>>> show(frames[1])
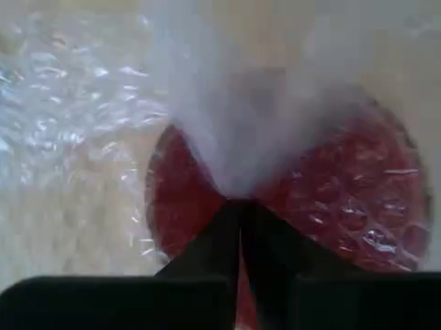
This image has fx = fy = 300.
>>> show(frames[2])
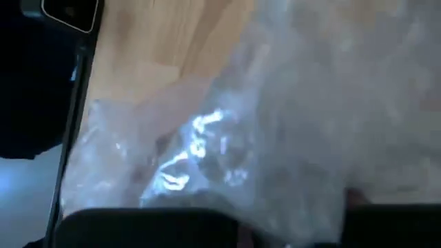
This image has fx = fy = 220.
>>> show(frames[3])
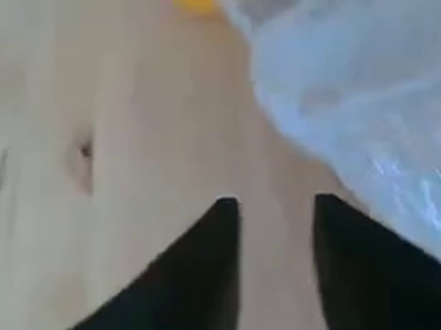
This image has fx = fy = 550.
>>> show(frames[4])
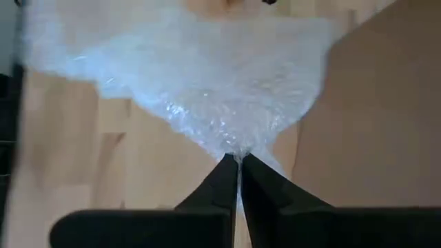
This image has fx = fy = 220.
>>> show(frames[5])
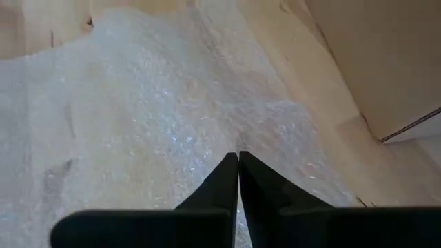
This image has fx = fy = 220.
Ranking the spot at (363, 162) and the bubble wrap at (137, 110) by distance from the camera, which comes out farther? bubble wrap at (137, 110)
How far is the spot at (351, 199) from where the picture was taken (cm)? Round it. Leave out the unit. 17
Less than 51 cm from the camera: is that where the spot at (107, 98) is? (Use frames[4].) yes
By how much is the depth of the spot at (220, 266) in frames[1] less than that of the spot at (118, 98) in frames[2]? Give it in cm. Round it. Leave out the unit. 14
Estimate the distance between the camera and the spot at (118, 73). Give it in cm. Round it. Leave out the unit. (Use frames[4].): 32
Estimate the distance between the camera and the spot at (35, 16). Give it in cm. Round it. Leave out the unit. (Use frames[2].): 17
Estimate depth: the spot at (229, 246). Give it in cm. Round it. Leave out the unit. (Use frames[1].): 7
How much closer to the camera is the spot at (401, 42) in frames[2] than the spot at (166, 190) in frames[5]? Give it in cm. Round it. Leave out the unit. 5
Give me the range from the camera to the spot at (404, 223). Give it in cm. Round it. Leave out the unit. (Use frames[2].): 3
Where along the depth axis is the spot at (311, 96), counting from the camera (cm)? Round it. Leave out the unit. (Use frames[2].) 16
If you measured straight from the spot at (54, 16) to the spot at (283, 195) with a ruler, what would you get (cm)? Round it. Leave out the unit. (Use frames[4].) 41
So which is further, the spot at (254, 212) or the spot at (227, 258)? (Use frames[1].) spot at (254, 212)
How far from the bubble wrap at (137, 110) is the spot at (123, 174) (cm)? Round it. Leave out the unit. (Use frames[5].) 6
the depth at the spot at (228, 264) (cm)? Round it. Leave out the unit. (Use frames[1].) 6
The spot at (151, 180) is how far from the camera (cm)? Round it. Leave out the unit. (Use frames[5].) 19
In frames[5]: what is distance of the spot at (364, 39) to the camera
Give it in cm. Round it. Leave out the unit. 17
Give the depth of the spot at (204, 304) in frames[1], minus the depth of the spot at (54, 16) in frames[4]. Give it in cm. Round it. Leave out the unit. -29
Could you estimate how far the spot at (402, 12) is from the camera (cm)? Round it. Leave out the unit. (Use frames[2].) 14
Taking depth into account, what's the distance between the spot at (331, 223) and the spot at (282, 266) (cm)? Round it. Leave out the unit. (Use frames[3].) 14
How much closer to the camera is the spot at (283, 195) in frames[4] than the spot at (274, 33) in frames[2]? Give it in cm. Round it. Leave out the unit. 9
